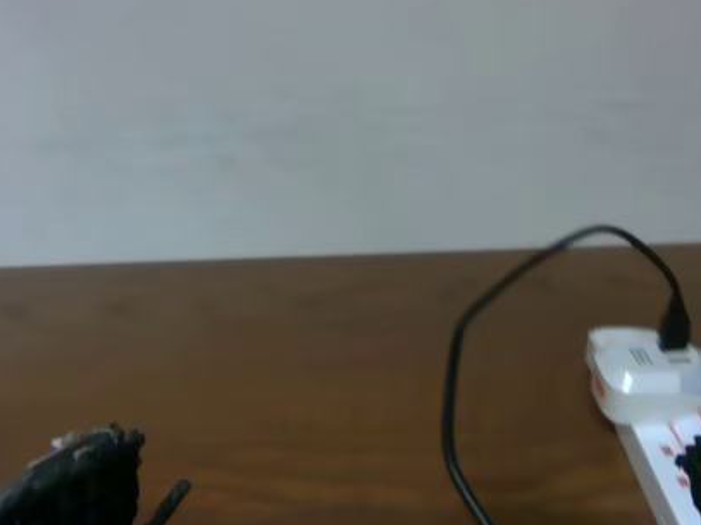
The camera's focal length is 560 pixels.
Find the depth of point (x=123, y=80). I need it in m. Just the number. 0.591
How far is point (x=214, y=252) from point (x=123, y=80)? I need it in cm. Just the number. 20.2
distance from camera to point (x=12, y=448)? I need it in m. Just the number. 0.415
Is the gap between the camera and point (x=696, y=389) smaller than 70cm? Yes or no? Yes
